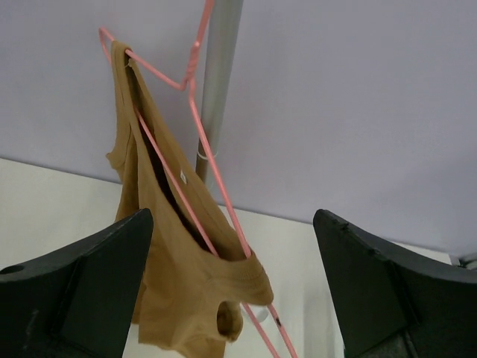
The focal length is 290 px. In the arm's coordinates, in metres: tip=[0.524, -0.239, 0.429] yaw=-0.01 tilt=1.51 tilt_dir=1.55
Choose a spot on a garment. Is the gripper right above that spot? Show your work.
Garment: pixel (192, 290)
Spot straight below the gripper: (185, 321)
Offset right in the image ≈ 0.001 m
Offset up in the image ≈ 0.027 m
Image right, in the arm's axes = (cos(yaw), sin(yaw)) = (cos(-0.01), sin(-0.01)) = (1.000, -0.010)
Image up, in the arm's axes = (-sin(yaw), cos(yaw)) = (0.010, 1.000)
Move = offset right × image right + offset up × image up = 0.001 × (1.000, -0.010) + 0.027 × (0.010, 1.000) = (0.001, 0.027) m
Target = tip + move = (0.524, -0.239) + (0.001, 0.027) = (0.525, -0.212) m
Distance to move = √(0.001² + 0.027²) = 0.027 m
Lined up (within 0.02 m)? 0.027 ≥ 0.02, so no
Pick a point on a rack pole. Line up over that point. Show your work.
Rack pole: pixel (224, 22)
Spot straight below the gripper: (185, 321)
Offset right in the image ≈ -0.019 m (measured parallel to the ground, though from here the point appears right of the landing spot)
Offset up in the image ≈ 0.116 m
Image right, in the arm's axes = (cos(yaw), sin(yaw)) = (cos(-0.01), sin(-0.01)) = (1.000, -0.010)
Image up, in the arm's axes = (-sin(yaw), cos(yaw)) = (0.010, 1.000)
Move = offset right × image right + offset up × image up = -0.019 × (1.000, -0.010) + 0.116 × (0.010, 1.000) = (-0.018, 0.116) m
Target = tip + move = (0.524, -0.239) + (-0.018, 0.116) = (0.506, -0.123) m
Distance to move = √((-0.018)² + 0.116²) = 0.117 m
Lined up before the move (within 0.02 m)? 0.117 ≥ 0.02, so no
